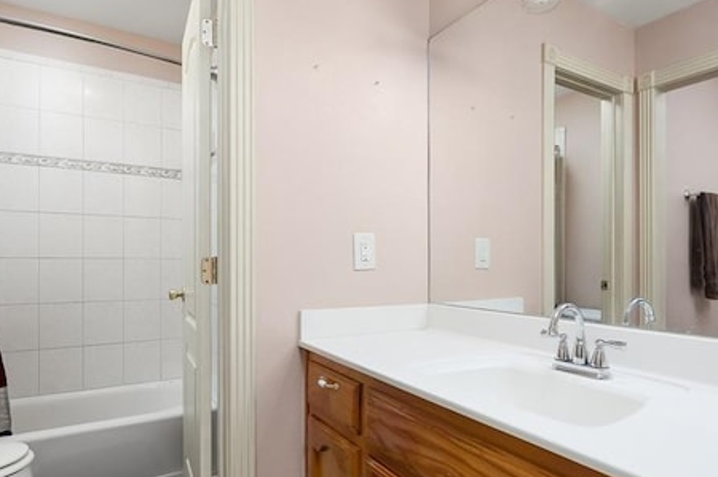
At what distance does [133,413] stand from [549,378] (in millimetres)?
2462

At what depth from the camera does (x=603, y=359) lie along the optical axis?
1029 millimetres

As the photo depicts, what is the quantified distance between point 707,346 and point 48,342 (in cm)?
294

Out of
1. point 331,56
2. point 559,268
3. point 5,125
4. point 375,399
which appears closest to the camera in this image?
point 375,399

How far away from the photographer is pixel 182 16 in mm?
2687

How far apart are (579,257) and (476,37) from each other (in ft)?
2.96

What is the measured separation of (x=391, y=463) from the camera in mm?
1038

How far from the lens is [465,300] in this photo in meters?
1.65

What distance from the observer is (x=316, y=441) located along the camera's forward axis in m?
1.41

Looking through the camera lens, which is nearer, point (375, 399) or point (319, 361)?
point (375, 399)

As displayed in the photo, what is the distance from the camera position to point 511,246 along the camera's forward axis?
5.09ft

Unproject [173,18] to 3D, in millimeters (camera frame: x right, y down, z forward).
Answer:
(-1016, -1208, 2684)

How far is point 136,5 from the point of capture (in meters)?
2.56

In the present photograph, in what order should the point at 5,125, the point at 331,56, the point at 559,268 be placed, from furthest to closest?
the point at 5,125, the point at 331,56, the point at 559,268

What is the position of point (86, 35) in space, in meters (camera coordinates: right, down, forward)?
(-1.48, -1.10, 2.69)

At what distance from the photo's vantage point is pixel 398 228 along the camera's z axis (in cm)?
173

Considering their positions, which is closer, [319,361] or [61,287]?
[319,361]

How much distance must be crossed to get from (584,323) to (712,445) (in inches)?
23.6

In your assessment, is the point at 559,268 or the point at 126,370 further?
the point at 126,370

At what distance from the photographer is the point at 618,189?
3.91 ft

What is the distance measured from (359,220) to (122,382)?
1.95 metres

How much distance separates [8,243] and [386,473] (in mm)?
2459

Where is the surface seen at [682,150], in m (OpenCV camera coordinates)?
(0.77, -0.21, 1.06)
